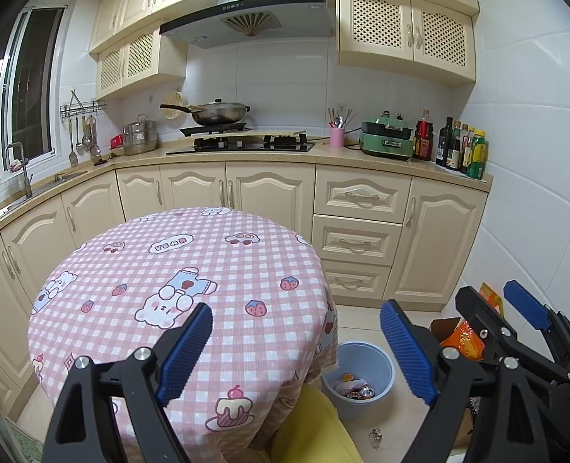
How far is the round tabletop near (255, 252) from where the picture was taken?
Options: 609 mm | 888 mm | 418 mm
418 mm
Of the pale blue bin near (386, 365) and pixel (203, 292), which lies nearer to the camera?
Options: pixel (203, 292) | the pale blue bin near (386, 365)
pixel (203, 292)
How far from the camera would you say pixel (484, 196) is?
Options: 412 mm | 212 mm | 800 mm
800 mm
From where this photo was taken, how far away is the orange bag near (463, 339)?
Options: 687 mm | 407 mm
687 mm
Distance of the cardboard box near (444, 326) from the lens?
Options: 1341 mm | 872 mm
872 mm
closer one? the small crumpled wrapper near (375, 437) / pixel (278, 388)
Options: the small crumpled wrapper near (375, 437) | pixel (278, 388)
pixel (278, 388)
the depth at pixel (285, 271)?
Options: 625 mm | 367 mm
367 mm
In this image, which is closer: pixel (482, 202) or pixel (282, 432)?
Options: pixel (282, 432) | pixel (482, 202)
pixel (282, 432)
